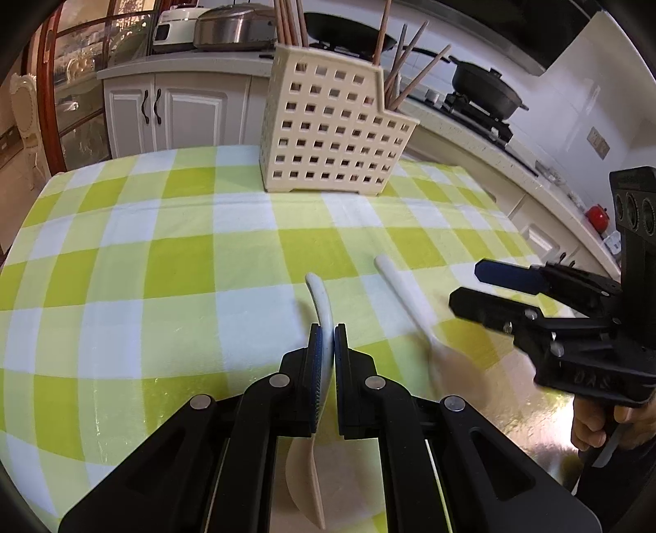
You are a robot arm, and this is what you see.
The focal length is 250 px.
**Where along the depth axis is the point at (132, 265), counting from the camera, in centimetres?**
15.2 centimetres

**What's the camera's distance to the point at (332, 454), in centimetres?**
11.8 centimetres

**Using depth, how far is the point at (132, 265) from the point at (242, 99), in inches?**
22.0 inches

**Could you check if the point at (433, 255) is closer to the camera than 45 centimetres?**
yes

